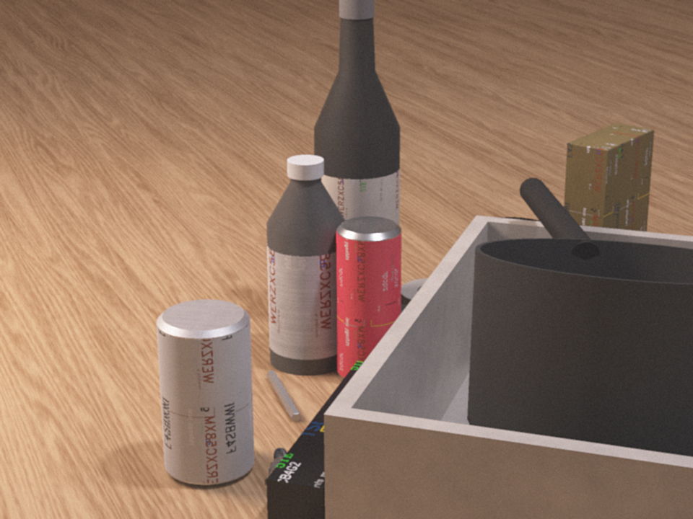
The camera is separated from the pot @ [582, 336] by 817 mm.
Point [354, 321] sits 1126 mm from the camera.
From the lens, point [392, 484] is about 833 mm away.
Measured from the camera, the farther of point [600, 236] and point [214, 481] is point [600, 236].
